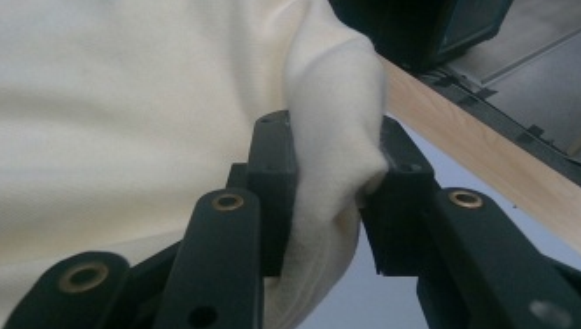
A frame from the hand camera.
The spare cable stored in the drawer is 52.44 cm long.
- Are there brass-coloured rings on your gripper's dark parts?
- Yes, there are brass-coloured rings on the dark parts of the gripper.
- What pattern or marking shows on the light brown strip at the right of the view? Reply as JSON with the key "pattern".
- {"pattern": "wood grain"}
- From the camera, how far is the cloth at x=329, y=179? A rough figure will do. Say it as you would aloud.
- Eight centimetres.
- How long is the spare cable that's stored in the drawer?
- The spare cable in the drawer is 52.44 cm long.
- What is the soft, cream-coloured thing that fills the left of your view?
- It is a piece of cloth.
